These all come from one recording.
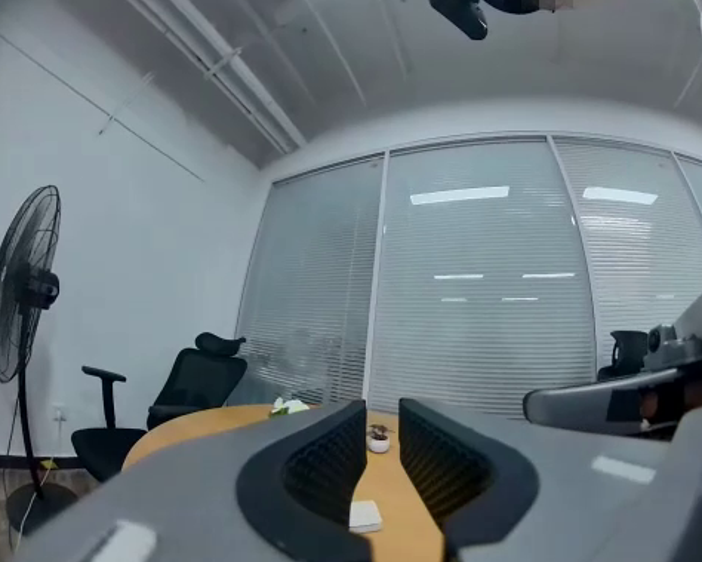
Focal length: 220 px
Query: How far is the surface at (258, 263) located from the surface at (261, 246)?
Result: The distance is about 14 centimetres.
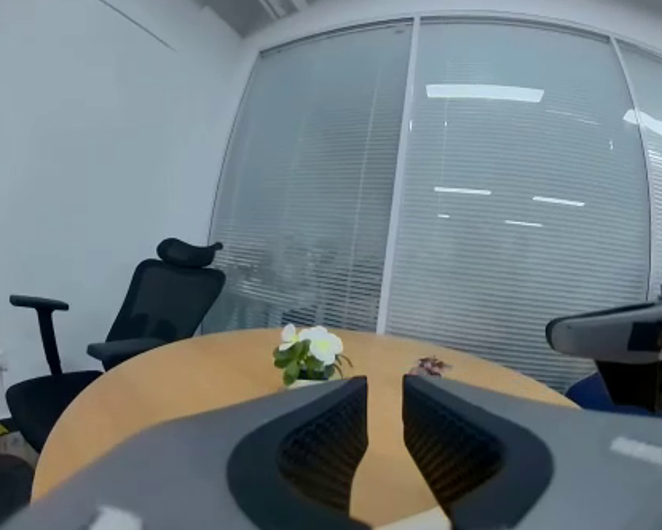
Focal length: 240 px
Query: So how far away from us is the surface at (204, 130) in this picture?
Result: Around 133 centimetres.
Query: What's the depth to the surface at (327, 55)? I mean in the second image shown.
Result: I'd say 114 centimetres.
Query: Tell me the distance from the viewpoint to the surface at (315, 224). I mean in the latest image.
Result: It's about 111 centimetres away.
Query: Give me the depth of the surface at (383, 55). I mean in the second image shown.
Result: Roughly 100 centimetres.
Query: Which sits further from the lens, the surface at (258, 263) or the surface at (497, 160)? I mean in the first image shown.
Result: The farther one is the surface at (258, 263).
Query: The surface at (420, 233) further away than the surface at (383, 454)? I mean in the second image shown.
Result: yes
